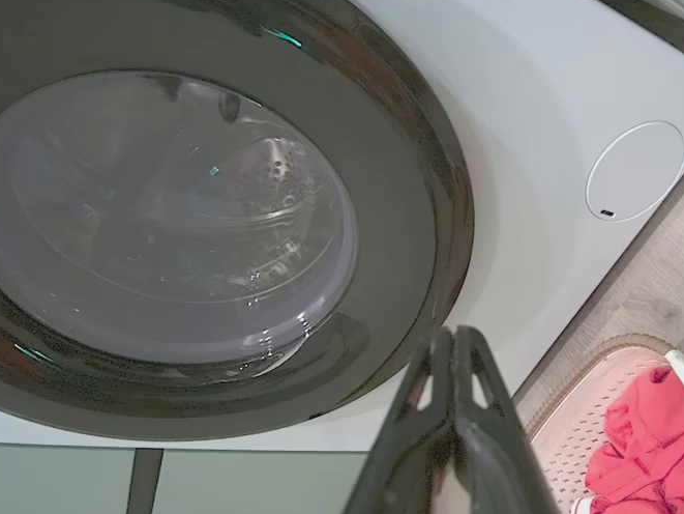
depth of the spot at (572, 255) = 0.535 meters
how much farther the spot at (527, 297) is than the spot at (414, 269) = 0.091 meters
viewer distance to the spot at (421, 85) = 0.362 meters
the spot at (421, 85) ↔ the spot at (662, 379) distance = 0.311 meters
